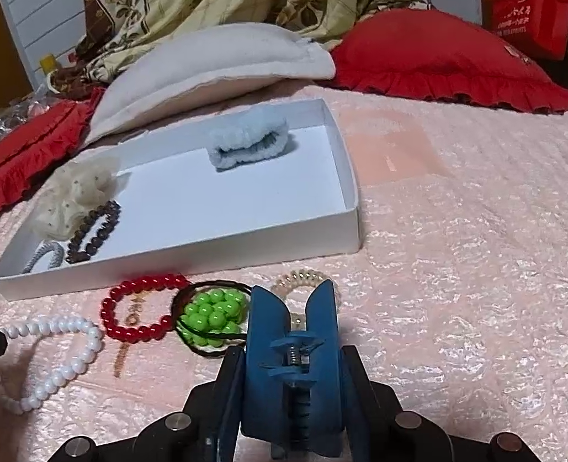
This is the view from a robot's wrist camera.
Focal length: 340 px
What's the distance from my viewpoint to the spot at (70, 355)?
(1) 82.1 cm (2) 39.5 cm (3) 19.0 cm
(3)
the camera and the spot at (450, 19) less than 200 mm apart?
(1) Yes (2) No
(2)
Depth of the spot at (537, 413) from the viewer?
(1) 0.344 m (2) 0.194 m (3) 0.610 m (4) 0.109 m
(4)
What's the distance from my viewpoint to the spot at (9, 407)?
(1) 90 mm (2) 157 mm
(2)
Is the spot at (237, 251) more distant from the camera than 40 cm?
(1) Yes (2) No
(2)
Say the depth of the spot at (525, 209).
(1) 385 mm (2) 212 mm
(2)
